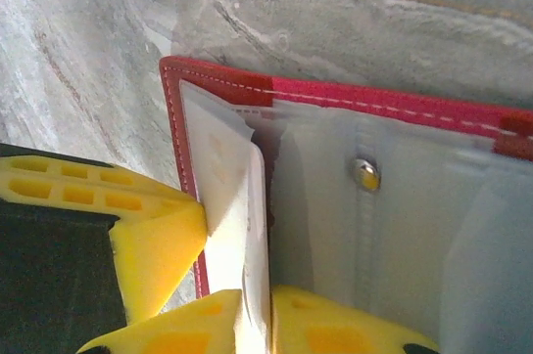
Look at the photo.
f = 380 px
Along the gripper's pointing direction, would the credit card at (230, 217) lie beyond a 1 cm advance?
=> yes
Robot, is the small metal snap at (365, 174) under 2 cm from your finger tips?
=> no
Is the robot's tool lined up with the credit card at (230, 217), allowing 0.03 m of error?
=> yes
